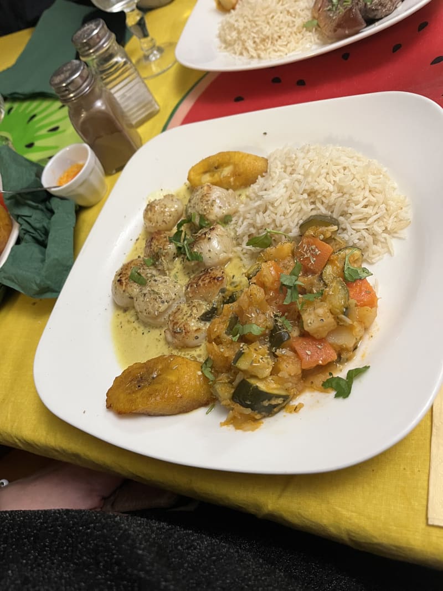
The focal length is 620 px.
Across, is the small plastic cup bigger than 3 inches? -> No
The fried plantain slice at (159, 387) length? (in inches) A rough figure will do. -> 3 inches
Compare the depth of the fried plantain slice at (159, 387) and the seared scallop at (212, 203); which is closer to the camera? -> The fried plantain slice
Would you say the sliced zucchini at (260, 396) or the glass spice shaker at (95, 115) is farther from the camera? -> The glass spice shaker
Estimate the true distance between the sliced zucchini at (260, 396) and the fried plantain slice at (159, 387). (in inches) A rough figure will do. -> 3 inches
Tell me which is bigger: the sliced zucchini at (260, 396) or the glass spice shaker at (95, 115). -> The glass spice shaker
What's the distance from my viewpoint to the small plastic cup? (in inches) A rough figure will do. -> 22 inches
how far is the glass spice shaker at (95, 115) from the seared scallop at (212, 203) in real life
(in inches) A rough figure will do. -> 6 inches
